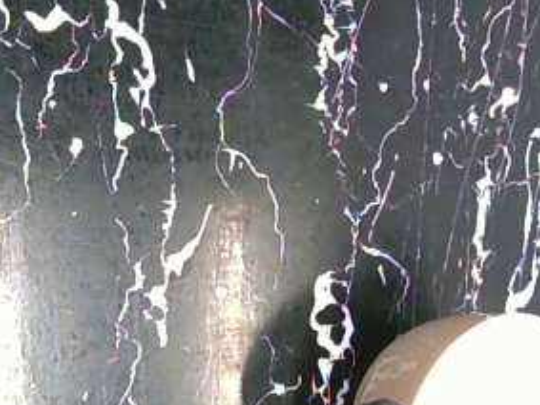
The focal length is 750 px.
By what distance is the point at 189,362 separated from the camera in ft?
1.054

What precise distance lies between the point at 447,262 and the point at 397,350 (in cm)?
7.2

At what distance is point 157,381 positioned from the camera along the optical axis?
1.025 ft

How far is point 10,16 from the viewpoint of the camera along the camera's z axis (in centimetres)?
27.6

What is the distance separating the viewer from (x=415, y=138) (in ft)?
1.265

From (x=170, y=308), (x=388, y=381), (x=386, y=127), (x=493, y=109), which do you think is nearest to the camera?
(x=170, y=308)

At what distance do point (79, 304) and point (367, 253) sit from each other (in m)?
0.148

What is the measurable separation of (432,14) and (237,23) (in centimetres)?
10.9

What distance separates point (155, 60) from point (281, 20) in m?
0.063

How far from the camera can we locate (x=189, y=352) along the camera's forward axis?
0.321 m

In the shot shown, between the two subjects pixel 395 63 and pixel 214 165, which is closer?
pixel 214 165

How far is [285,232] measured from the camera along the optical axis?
0.346 metres

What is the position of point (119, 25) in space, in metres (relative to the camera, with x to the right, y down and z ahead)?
(-0.060, -0.069, 0.299)

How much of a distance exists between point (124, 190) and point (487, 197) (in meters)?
0.205

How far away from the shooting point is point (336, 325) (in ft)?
1.196

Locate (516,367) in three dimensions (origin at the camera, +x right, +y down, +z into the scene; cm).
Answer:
(10.7, 7.3, 33.7)

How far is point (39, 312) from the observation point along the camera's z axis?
0.283 metres

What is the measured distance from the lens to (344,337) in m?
0.368

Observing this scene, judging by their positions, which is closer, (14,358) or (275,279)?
(14,358)

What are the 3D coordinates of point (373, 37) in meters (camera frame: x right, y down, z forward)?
(0.046, -0.075, 0.369)

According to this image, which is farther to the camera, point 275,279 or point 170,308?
point 275,279

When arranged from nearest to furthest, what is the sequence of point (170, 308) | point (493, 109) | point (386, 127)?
point (170, 308) → point (386, 127) → point (493, 109)

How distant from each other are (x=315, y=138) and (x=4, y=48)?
14.5 cm
